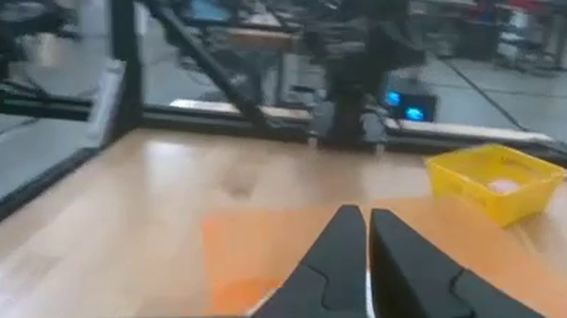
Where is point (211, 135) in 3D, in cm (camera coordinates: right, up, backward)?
(-11.3, 3.7, -77.4)

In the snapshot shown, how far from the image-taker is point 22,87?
832mm

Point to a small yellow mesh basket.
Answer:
[500, 180]

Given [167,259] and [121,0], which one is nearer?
[167,259]

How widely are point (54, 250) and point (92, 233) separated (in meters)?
0.04

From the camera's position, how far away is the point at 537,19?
14.527 feet

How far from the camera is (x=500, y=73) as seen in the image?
15.041 ft

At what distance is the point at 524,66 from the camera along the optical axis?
4.55m

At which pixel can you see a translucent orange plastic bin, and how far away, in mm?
[258,253], 408 mm

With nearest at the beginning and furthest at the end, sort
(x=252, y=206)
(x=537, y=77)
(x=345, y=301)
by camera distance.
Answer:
(x=345, y=301)
(x=252, y=206)
(x=537, y=77)

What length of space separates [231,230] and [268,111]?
1.791 ft

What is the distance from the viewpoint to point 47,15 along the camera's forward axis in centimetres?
96.1

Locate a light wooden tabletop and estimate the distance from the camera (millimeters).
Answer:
(83, 238), 481 millimeters

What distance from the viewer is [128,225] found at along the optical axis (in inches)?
19.98

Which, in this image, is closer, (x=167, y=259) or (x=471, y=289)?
(x=471, y=289)

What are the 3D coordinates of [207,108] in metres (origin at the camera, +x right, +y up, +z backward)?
(-0.140, 0.095, -0.906)

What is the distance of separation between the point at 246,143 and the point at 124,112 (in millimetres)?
202

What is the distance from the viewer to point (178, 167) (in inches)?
25.62

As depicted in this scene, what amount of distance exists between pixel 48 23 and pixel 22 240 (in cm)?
62.0

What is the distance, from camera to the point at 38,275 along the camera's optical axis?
1.392 feet
